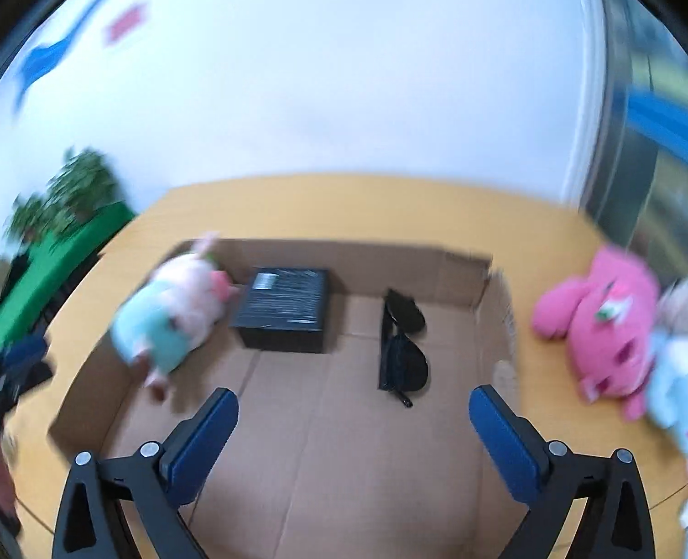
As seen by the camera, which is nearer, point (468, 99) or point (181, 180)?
point (468, 99)

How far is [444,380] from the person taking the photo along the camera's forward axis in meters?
0.281

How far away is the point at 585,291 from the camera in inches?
9.47

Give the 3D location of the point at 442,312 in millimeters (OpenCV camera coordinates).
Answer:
(130, 42, 354)

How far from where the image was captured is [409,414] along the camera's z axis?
0.839 ft

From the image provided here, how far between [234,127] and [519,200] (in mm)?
829

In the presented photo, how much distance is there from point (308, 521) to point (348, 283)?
11.51 inches

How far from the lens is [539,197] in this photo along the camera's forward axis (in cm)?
65.8

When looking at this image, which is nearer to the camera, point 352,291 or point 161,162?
point 352,291

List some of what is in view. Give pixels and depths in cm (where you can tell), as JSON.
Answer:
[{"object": "open cardboard box", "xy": [334, 446], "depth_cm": 23.6}, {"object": "pink plush", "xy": [603, 323]}, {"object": "black carton", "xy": [284, 309], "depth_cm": 31.8}, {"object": "teal shirt", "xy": [143, 318], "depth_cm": 25.5}]

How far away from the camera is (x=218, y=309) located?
0.356 m

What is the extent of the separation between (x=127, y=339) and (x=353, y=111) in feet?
2.257

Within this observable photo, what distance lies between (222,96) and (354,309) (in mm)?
730

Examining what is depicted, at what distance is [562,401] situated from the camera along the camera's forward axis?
0.241 meters

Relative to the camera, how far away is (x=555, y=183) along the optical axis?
0.616 meters

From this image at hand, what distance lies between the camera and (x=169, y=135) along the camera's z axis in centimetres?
71.8

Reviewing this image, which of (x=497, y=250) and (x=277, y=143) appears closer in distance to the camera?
(x=497, y=250)

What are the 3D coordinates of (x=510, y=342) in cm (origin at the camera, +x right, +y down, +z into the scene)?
(17.3, 6.2, 24.9)
